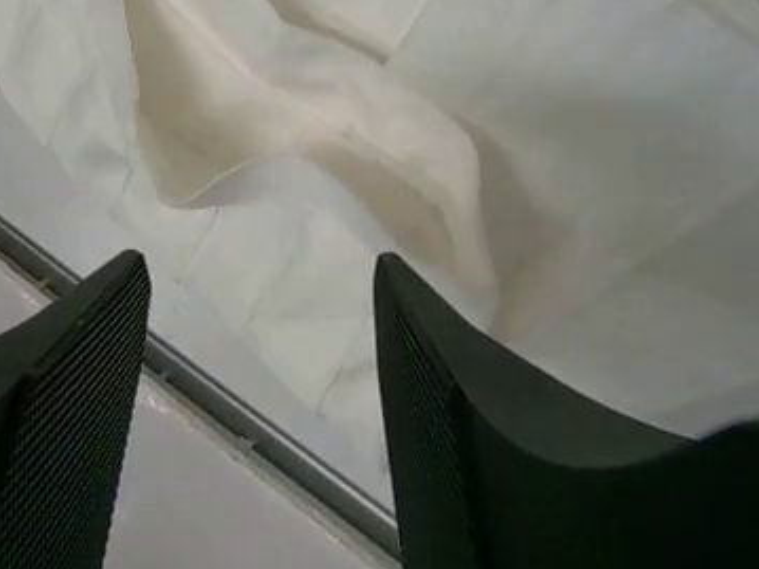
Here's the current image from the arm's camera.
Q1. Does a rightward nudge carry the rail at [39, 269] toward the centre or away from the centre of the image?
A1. toward the centre

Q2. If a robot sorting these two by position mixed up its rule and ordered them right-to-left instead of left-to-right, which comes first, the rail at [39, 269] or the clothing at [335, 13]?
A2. the clothing

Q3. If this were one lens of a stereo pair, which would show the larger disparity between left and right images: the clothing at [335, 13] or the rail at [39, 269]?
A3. the clothing

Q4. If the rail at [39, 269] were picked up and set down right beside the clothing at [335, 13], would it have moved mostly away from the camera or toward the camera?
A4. toward the camera

